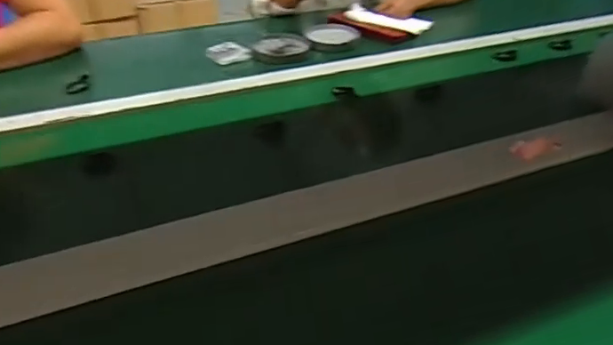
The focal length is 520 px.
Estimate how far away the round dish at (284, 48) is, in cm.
108.9
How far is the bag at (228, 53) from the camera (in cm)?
105.6
